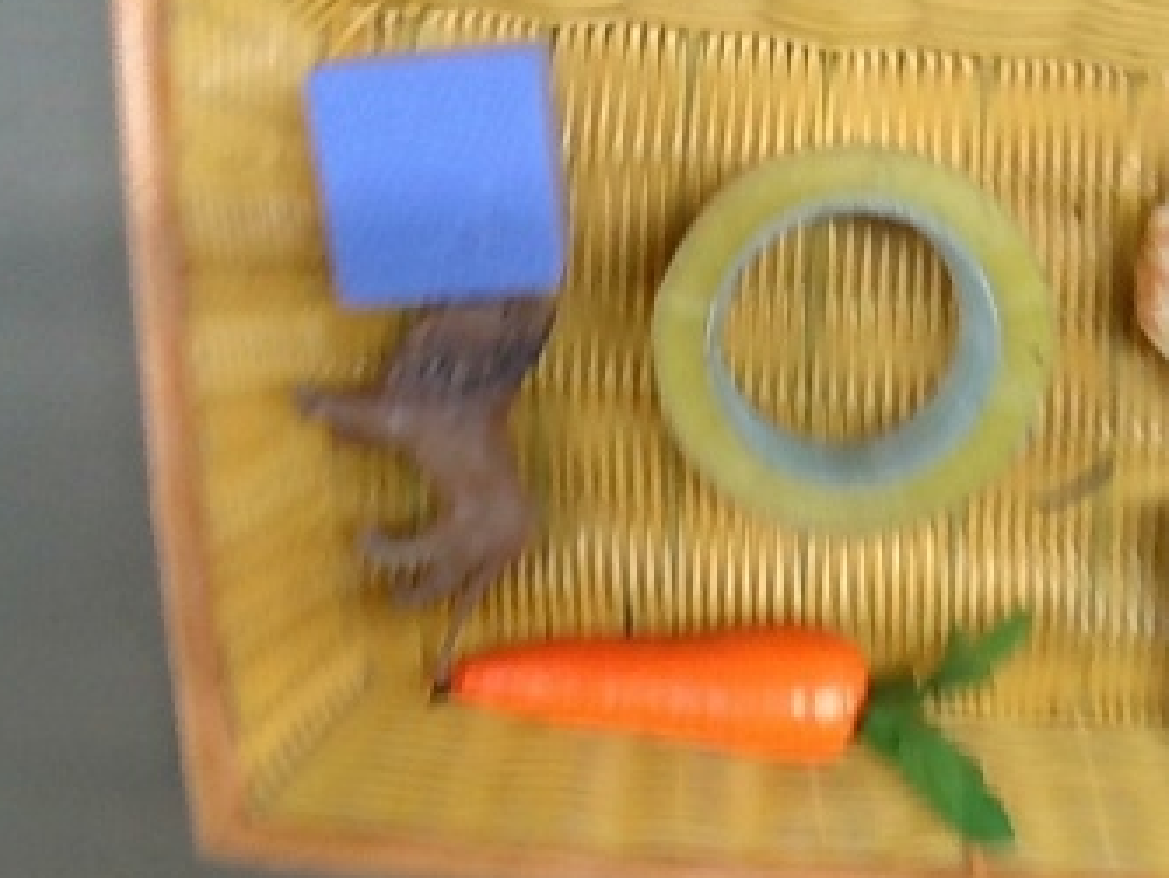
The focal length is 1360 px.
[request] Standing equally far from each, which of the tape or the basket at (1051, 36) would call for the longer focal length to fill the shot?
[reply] the tape
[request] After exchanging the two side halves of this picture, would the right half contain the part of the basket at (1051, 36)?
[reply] no
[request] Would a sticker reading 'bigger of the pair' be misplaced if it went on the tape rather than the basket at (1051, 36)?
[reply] yes
